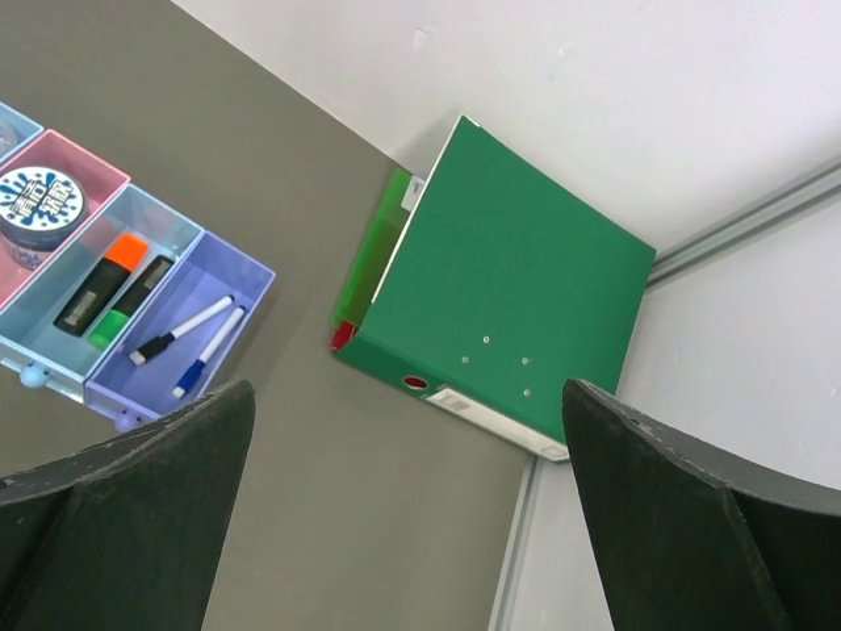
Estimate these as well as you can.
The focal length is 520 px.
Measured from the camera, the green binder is 57 centimeters away.
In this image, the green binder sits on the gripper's right.
